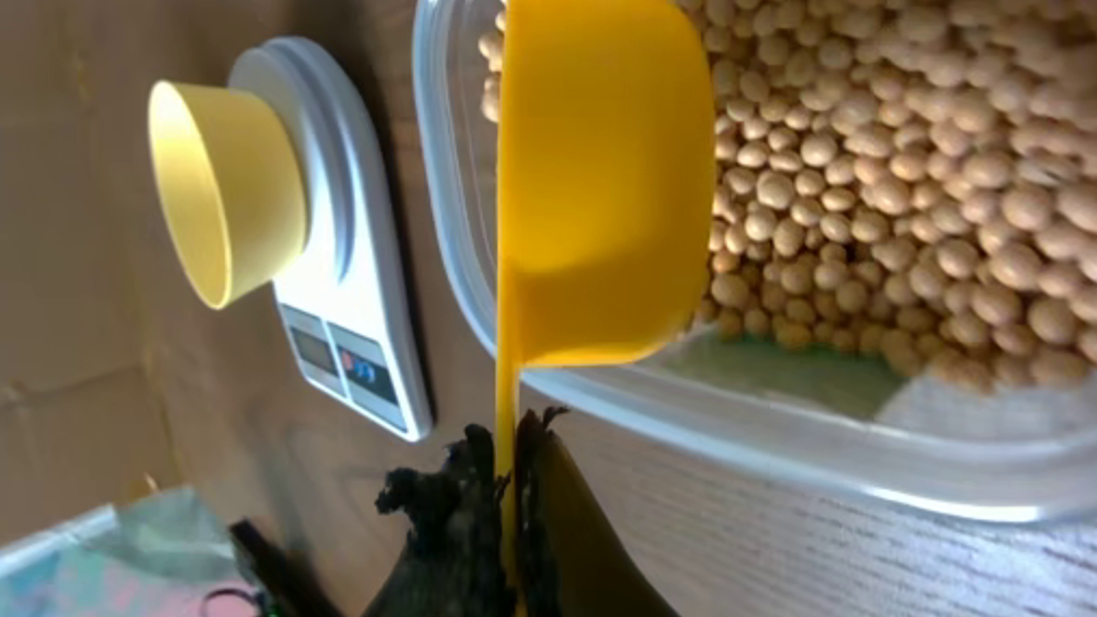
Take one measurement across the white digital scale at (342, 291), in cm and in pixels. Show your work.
Real span: about 21.9 cm
Edges: (287, 38), (370, 419)
Span in the image = sqrt((370 - 287)^2 + (419 - 38)^2) = 390 px
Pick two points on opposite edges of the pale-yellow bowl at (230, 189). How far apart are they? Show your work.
Real span: about 10.0 cm
Edges: (200, 86), (260, 285)
Span in the image = sqrt((260 - 200)^2 + (285 - 86)^2) = 208 px
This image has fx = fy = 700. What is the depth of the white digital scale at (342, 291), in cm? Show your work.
Depth = focal length * real span / span in the image = 700 * 21.9 / 390 = 39.3 cm
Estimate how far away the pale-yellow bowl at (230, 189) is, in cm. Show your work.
Depth = focal length * real span / span in the image = 700 * 10.0 / 208 = 33.7 cm
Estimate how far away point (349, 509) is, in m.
0.525
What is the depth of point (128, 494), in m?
1.109
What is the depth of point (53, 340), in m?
1.038
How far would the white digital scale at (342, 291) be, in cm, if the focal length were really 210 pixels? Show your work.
Depth = focal length * real span / span in the image = 210 * 21.9 / 390 = 11.8 cm
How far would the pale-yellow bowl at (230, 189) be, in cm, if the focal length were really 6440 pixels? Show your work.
Depth = focal length * real span / span in the image = 6440 * 10.0 / 208 = 309.6 cm
